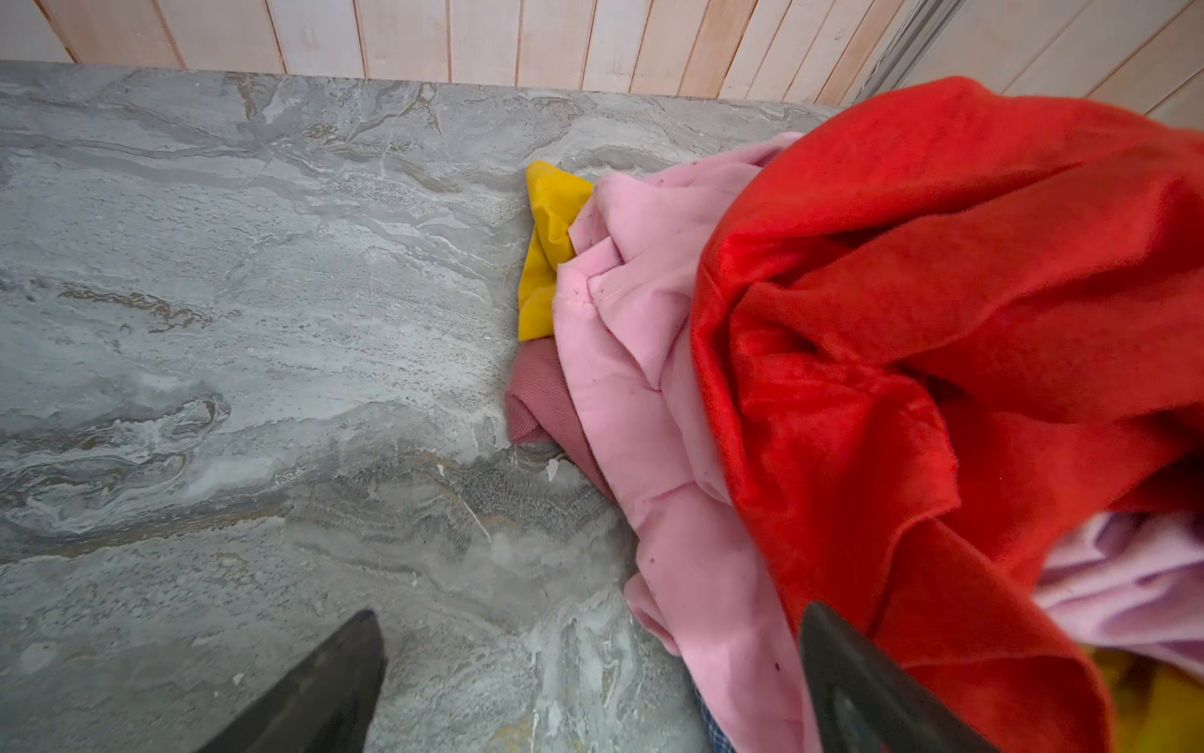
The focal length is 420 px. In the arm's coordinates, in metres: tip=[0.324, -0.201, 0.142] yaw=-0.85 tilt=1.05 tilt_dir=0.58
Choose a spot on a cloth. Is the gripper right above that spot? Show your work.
Cloth: at (700, 592)
Spot straight below the gripper: (523, 655)
Error right in the picture ≈ 0.072 m
Error up in the picture ≈ 0.021 m
Picture right, in the arm's axes = (cos(yaw), sin(yaw)) = (cos(-0.85), sin(-0.85)) = (0.660, -0.751)
Picture up, in the arm's axes = (-sin(yaw), cos(yaw)) = (0.751, 0.660)
Move = error right · picture right + error up · picture up = 0.072 · (0.660, -0.751) + 0.021 · (0.751, 0.660) = (0.063, -0.040) m
Goal = tip + move = (0.324, -0.201) + (0.063, -0.040) = (0.387, -0.241) m
Length of the move = √(0.063² + (-0.040)²) = 0.075 m
Lined up (within 0.02 m)? 0.075 ≥ 0.02, so no
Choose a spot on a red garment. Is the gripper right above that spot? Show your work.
Red garment: at (541, 414)
Spot straight below the gripper: (523, 655)
Error right in the picture ≈ -0.002 m
Error up in the picture ≈ 0.103 m
Picture right, in the arm's axes = (cos(yaw), sin(yaw)) = (cos(-0.85), sin(-0.85)) = (0.660, -0.751)
Picture up, in the arm's axes = (-sin(yaw), cos(yaw)) = (0.751, 0.660)
Move = error right · picture right + error up · picture up = -0.002 · (0.660, -0.751) + 0.103 · (0.751, 0.660) = (0.076, 0.069) m
Goal = tip + move = (0.324, -0.201) + (0.076, 0.069) = (0.400, -0.132) m
Length of the move = √(0.076² + 0.069²) = 0.103 m
Lined up (within 0.02 m)? 0.103 ≥ 0.02, so no
